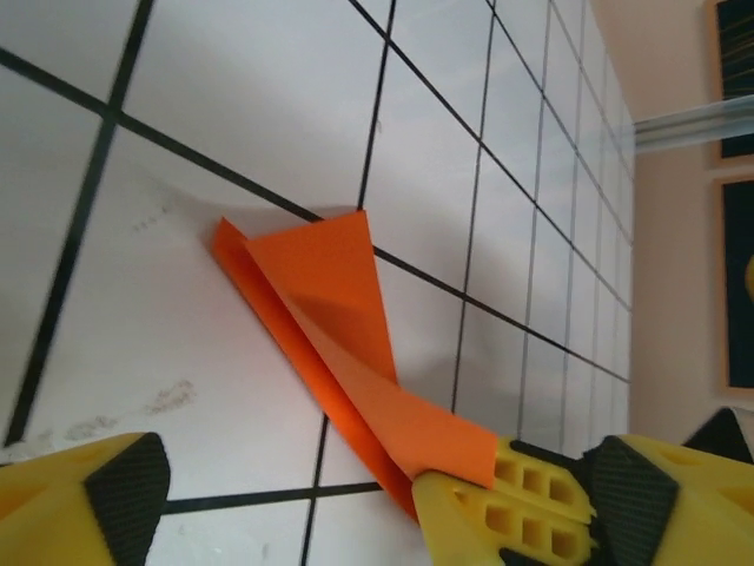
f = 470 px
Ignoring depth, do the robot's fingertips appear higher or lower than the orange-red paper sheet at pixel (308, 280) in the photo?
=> In the photo, the robot's fingertips appear lower than the orange-red paper sheet at pixel (308, 280).
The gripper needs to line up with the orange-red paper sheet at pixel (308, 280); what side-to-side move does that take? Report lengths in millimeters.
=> It comes to 26 mm to the left.
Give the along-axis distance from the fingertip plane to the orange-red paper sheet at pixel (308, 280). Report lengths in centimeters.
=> Still 8.5 cm.
